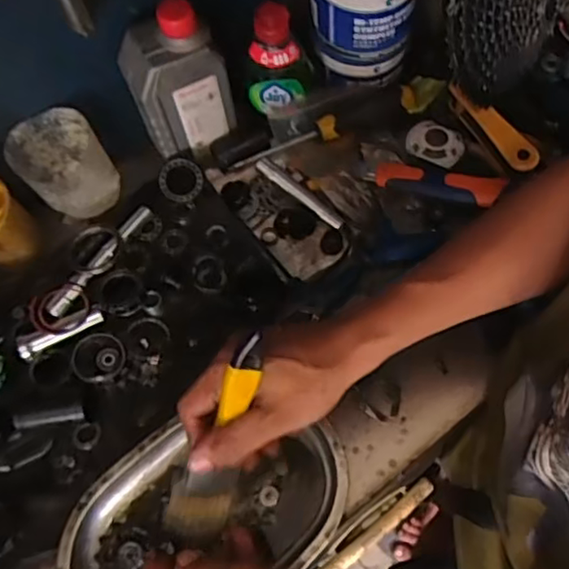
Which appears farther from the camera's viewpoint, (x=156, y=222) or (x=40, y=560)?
(x=156, y=222)

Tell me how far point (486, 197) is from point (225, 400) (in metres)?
0.315

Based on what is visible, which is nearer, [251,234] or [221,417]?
[221,417]

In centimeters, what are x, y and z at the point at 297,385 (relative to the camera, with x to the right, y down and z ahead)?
(1.2, 6.5, 41.0)

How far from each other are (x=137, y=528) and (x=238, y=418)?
0.169 m

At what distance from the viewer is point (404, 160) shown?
24.34 inches

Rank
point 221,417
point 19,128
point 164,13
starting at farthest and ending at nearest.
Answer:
point 19,128 → point 164,13 → point 221,417

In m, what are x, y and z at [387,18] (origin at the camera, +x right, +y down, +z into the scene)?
(0.095, -0.244, 0.528)

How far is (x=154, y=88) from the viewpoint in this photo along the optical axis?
1.710 ft

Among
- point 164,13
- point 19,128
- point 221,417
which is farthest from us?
point 19,128

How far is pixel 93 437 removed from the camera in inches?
21.84

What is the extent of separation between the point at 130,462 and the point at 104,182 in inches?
10.15

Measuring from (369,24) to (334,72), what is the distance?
0.273 ft

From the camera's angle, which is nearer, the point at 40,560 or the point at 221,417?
the point at 221,417

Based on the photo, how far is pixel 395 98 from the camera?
2.056 feet

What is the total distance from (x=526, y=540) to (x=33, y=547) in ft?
1.232

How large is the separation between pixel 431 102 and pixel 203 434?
410mm

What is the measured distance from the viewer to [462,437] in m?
0.533

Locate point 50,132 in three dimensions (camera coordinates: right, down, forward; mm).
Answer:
(-205, -141, 586)

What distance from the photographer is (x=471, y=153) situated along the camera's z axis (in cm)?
60.8

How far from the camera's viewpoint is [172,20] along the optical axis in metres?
0.492

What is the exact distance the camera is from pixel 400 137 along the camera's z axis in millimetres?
635

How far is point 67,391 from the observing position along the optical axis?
1.809 ft
